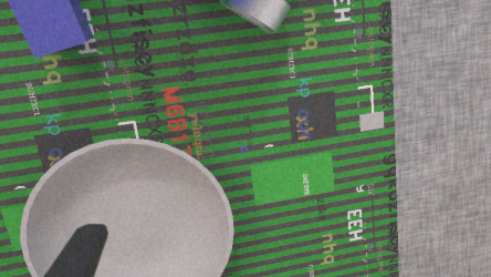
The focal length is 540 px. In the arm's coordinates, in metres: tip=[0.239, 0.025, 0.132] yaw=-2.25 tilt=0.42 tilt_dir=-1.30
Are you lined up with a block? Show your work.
Block: at (48, 10)
Where the gripper would land: (206, 76)
Offset right in the image ≈ -0.079 m
Offset up in the image ≈ 0.042 m
Image right, in the arm's axes = (cos(yaw), sin(yaw)) = (cos(-2.25), sin(-2.25)) = (-0.628, -0.778)
Image up, in the arm's axes = (-sin(yaw), cos(yaw)) = (0.778, -0.628)
Move = offset right * image right + offset up * image up = -0.079 * (-0.628, -0.778) + 0.042 * (0.778, -0.628) = (0.082, 0.035) m
Target = tip + move = (0.239, 0.025) + (0.082, 0.035) = (0.321, 0.060) m
Distance to move = sqrt(0.082^2 + 0.035^2) = 0.089 m
Lined up (within 0.02 m)? 0.089 >= 0.02, so no
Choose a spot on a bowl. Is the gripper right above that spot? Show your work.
Bowl: at (144, 222)
Where the gripper would land: (206, 76)
Offset right in the image ≈ -0.046 m
Offset up in the image ≈ -0.091 m
Image right, in the arm's axes = (cos(yaw), sin(yaw)) = (cos(-2.25), sin(-2.25)) = (-0.628, -0.778)
Image up, in the arm's axes = (-sin(yaw), cos(yaw)) = (0.778, -0.628)
Move = offset right * image right + offset up * image up = -0.046 * (-0.628, -0.778) + (-0.091) * (0.778, -0.628) = (-0.042, 0.093) m
Target = tip + move = (0.239, 0.025) + (-0.042, 0.093) = (0.197, 0.118) m
Distance to move = sqrt((-0.042)^2 + 0.093^2) = 0.102 m
Lined up (within 0.02 m)? 0.102 >= 0.02, so no
